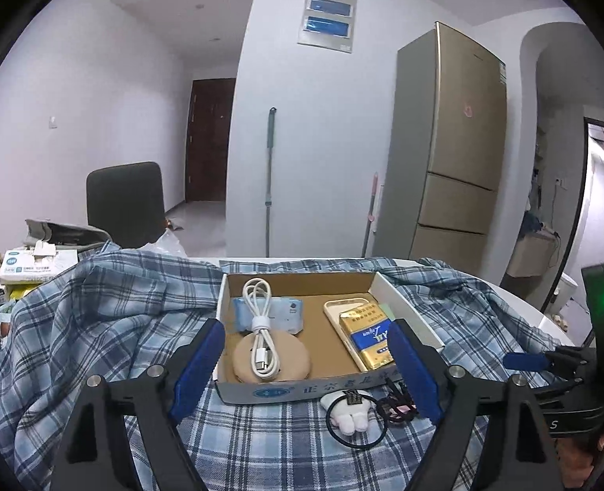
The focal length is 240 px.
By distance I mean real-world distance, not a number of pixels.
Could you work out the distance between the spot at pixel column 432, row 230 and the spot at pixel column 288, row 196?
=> about 816 millimetres
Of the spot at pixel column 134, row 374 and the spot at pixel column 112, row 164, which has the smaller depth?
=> the spot at pixel column 134, row 374
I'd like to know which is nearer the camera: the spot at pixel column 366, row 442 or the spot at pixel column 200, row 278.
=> the spot at pixel column 366, row 442
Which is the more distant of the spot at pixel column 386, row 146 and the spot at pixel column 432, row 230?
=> the spot at pixel column 386, row 146
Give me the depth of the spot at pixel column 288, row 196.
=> about 1397 millimetres
